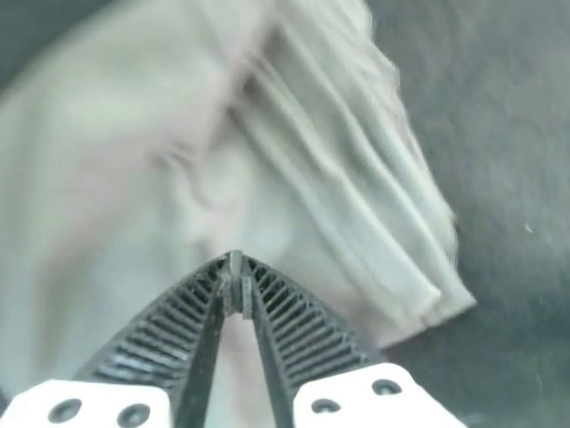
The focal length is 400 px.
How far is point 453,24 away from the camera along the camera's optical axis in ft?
0.614

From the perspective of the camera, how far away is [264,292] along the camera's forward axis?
123mm

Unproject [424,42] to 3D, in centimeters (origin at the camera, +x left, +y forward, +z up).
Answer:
(-6.5, 18.8, 7.8)

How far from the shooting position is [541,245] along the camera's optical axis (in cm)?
17.6

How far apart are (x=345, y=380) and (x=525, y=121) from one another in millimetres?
154

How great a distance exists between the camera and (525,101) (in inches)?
7.14

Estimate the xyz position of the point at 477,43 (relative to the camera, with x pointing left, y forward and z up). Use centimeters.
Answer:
(-8.8, 18.5, 7.6)

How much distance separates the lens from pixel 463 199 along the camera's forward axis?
0.593 ft

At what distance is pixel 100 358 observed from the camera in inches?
3.59

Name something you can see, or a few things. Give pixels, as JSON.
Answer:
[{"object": "folded grey shirt", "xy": [134, 134]}]

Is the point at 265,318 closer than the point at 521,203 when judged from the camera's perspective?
Yes

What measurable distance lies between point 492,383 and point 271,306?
0.402 feet

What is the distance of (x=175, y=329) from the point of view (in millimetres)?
100

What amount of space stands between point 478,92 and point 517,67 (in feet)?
0.068

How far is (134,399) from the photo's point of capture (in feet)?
0.251

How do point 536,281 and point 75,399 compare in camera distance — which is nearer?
point 75,399

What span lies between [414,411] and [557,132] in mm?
157

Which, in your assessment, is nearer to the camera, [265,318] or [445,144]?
[265,318]
